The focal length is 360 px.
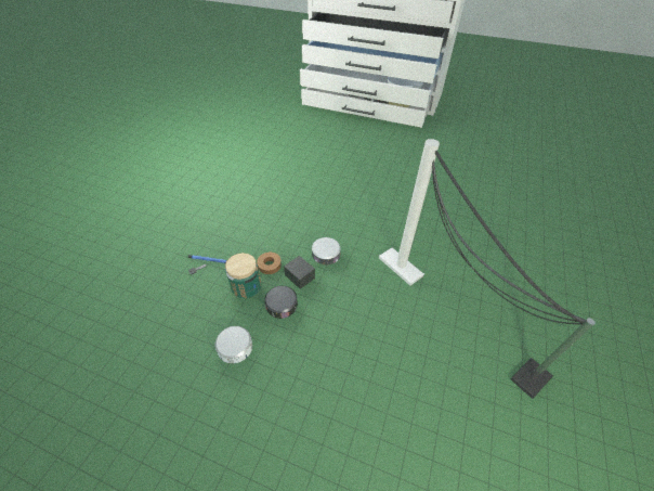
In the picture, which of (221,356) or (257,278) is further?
(257,278)

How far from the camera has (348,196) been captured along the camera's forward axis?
127.9 cm

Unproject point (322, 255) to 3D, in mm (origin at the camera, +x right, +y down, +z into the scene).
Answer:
(-16, 28, 1048)

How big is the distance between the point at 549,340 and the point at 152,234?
1.164 m

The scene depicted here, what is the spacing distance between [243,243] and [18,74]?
1842mm

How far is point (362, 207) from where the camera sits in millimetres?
1242

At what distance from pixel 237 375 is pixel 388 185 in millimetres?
827

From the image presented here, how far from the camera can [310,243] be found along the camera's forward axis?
1127mm

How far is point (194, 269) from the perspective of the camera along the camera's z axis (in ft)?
3.436

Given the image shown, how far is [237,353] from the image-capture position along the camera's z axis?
841 millimetres

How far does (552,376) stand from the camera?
0.838m

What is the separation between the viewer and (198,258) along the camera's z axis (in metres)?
1.072

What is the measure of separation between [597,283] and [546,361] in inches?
16.44

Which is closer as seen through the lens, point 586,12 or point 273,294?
point 273,294

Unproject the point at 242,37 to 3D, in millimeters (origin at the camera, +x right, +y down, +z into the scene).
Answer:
(-545, -1324, 2324)

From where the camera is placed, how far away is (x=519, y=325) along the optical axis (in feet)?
3.088

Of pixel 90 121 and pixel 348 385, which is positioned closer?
pixel 348 385

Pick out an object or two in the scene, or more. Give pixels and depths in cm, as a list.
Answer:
- jar (243,275): 91.5 cm
- can (326,250): 106.0 cm
